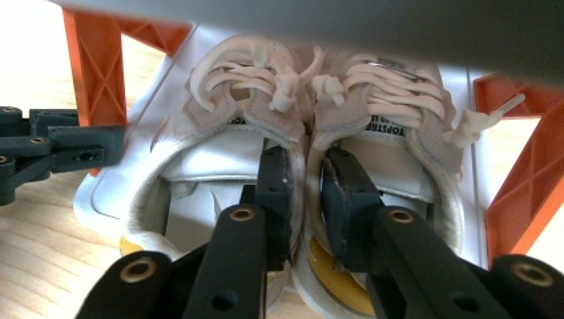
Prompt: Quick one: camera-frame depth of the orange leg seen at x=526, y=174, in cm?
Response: 14 cm

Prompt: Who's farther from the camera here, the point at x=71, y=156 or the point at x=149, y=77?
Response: the point at x=149, y=77

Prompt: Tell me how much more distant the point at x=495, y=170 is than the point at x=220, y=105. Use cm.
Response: 9 cm

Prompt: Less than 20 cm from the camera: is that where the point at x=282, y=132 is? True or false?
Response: true

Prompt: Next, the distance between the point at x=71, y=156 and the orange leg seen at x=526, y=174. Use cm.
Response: 23 cm

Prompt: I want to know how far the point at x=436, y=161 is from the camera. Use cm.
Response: 10 cm

